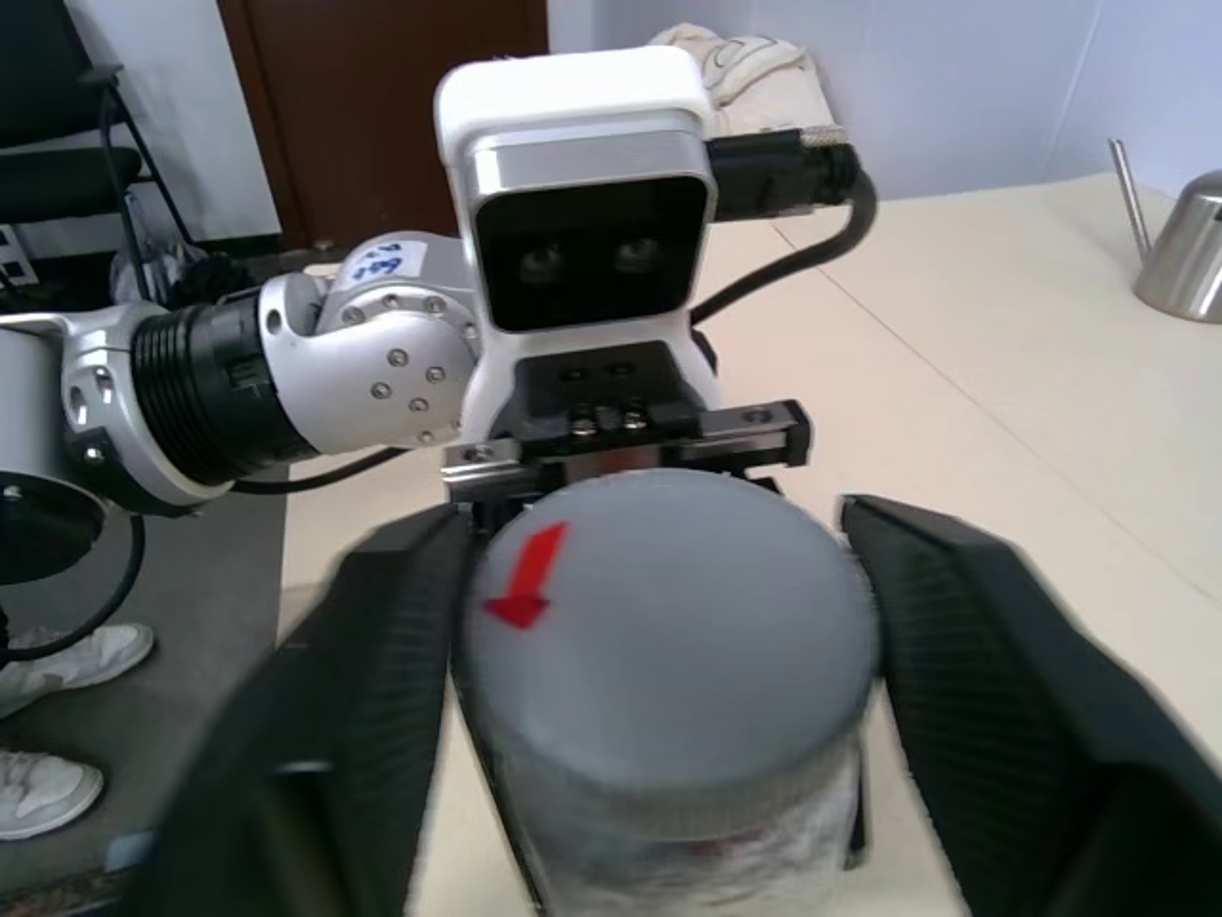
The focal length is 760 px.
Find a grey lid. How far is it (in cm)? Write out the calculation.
Position in the image: (680, 692)
Edge pixels: (473, 592), (862, 706)
Apparent span = √((862 - 473)² + (706 - 592)²) = 405 px
True span ≈ 4.4 cm
Distance from the camera = focal length × true span / apparent span = 760 × 4.4 / 405 = 8.3 cm
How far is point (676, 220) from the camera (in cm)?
12.7
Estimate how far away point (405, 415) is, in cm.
22.8
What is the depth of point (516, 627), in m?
0.084
